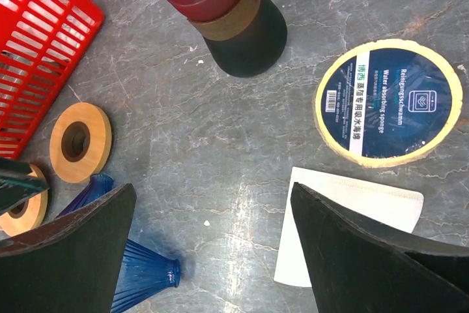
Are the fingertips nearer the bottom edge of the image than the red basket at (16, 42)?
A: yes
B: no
A

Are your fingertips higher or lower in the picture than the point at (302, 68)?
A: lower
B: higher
A

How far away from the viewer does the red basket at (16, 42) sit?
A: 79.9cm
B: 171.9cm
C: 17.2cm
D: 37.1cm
D

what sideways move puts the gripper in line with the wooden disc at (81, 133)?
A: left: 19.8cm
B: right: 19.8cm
A

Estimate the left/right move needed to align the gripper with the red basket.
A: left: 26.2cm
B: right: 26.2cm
A

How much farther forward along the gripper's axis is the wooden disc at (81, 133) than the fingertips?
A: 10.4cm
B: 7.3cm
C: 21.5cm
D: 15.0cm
C

